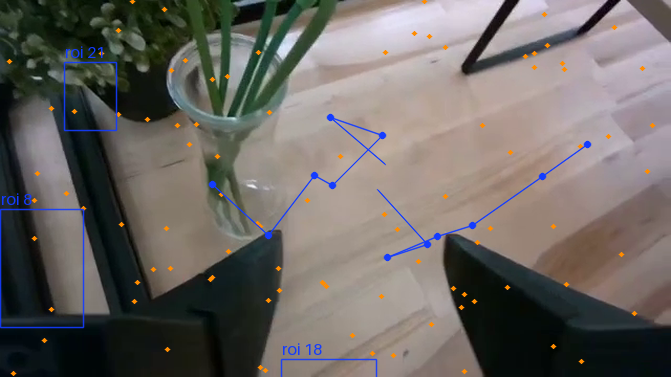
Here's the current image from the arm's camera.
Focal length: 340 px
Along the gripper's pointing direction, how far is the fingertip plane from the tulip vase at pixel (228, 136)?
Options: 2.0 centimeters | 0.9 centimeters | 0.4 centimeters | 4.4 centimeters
4.4 centimeters

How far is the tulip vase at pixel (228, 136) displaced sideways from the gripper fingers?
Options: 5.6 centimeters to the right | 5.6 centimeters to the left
5.6 centimeters to the left

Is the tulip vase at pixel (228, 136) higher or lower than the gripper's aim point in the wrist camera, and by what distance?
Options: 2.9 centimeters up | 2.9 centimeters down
2.9 centimeters up

